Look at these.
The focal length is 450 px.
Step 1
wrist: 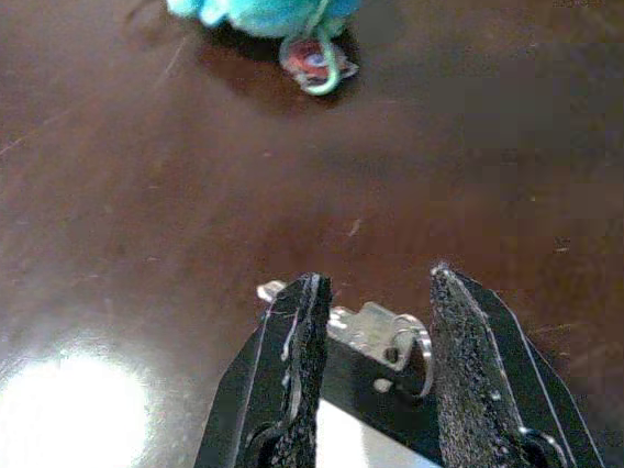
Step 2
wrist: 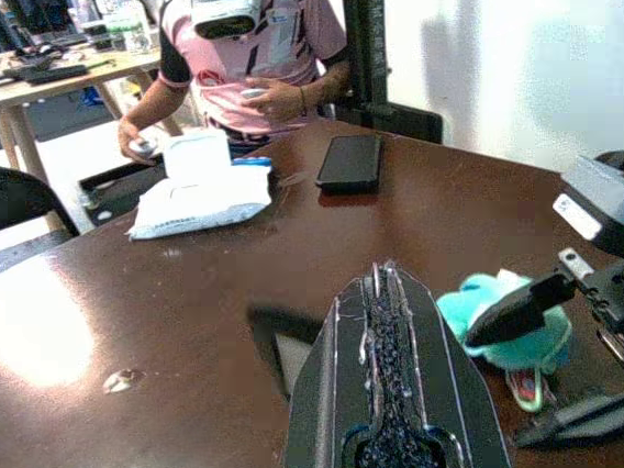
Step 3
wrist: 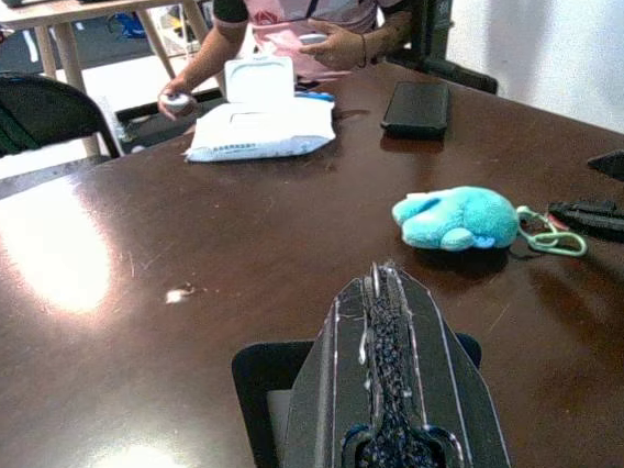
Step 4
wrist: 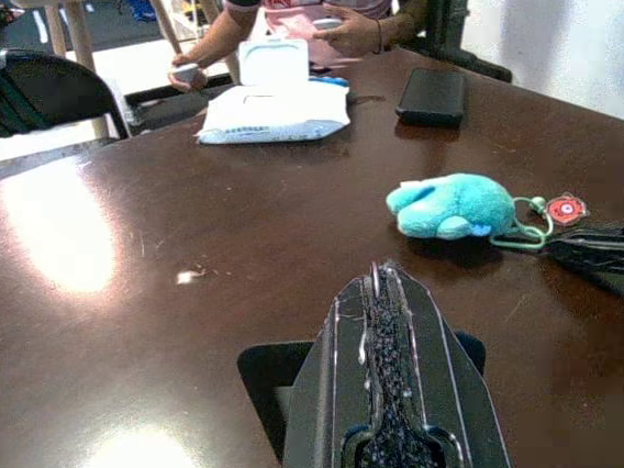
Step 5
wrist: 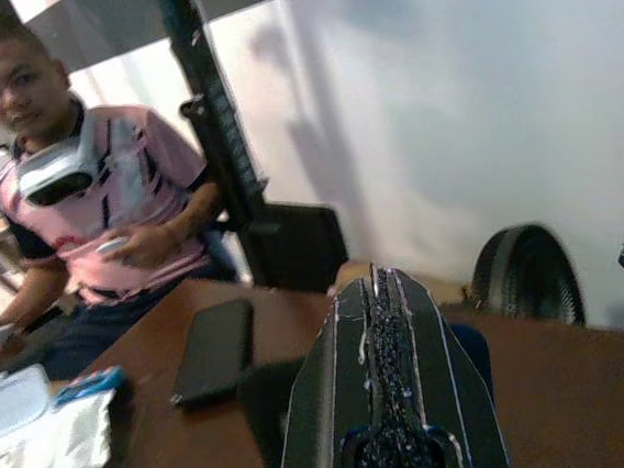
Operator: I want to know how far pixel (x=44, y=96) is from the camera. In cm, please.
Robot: 87.9
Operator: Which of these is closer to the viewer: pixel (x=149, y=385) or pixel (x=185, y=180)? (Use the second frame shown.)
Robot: pixel (x=149, y=385)
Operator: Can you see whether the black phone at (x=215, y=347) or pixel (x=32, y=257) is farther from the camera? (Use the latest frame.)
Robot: pixel (x=32, y=257)
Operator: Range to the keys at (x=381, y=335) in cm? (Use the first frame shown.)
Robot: 13.1
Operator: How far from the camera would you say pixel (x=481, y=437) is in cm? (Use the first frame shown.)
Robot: 7.2
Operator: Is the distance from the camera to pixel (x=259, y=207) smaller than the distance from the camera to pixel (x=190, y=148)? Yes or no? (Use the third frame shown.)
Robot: Yes
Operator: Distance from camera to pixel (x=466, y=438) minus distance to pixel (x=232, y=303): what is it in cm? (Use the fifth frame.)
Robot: -51.7
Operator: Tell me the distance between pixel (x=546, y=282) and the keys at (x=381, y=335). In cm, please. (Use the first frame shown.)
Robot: 5.8
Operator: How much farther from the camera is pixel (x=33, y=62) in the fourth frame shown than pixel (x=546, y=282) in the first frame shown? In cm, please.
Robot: 60.5
